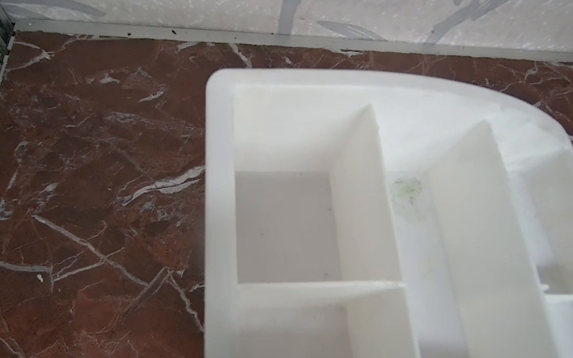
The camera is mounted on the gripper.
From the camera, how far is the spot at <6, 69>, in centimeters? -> 40.0 cm from the camera.
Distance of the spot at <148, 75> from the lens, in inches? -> Close to 17.0 in.
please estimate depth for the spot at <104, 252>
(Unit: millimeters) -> Close to 344 mm.
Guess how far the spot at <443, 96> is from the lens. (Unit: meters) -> Close to 0.152 m.
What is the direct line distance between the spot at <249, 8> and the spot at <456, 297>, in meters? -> Just about 0.416 m.
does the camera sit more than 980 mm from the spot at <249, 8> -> no
